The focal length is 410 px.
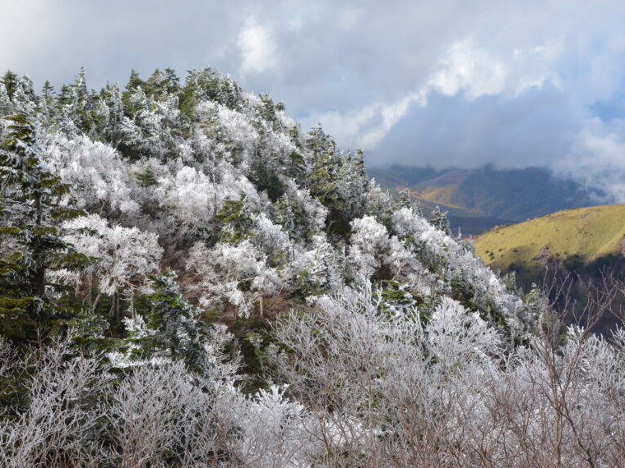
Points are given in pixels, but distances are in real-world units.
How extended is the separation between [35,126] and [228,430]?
12958 mm

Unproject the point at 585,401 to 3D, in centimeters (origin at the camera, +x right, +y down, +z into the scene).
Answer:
(775, 481, 1244)

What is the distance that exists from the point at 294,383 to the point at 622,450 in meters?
8.35

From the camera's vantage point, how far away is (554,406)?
18.6 feet

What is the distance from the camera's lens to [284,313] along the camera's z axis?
39220mm

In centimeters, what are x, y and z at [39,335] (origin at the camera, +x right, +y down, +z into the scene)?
(-833, 310, 1194)

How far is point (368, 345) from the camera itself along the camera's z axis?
49.5 feet

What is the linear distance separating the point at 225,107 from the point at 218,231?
1462 inches

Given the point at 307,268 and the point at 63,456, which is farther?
the point at 307,268

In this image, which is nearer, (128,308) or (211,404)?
(211,404)

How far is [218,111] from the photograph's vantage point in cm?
7091

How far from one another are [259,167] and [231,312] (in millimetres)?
33901

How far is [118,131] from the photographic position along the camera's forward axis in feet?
181

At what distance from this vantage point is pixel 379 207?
72.5 metres

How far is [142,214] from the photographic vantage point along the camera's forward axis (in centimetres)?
4686

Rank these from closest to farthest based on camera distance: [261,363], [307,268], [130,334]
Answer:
[130,334] < [261,363] < [307,268]

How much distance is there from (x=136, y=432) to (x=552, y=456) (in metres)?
9.35

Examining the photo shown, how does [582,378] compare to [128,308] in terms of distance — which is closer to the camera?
[582,378]

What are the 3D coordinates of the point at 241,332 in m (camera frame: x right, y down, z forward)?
(-6.67, 9.15, 37.99)

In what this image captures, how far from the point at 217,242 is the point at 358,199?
110ft

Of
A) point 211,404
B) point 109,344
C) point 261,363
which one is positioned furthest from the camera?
point 261,363

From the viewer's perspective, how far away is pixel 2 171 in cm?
1232

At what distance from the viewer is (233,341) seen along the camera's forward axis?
3647 cm
